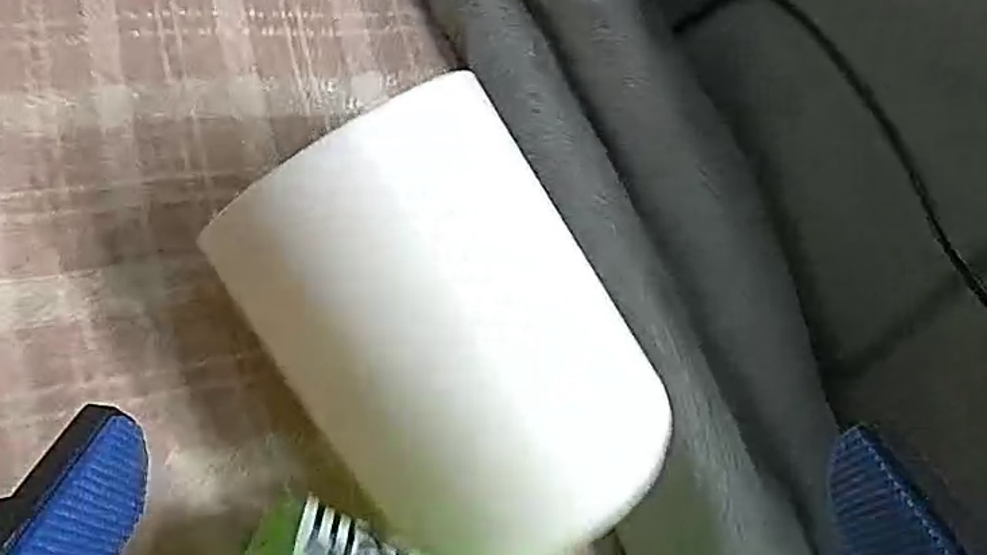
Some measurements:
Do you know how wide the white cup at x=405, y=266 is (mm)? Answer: 66 millimeters
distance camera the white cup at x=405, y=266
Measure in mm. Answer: 152 millimeters
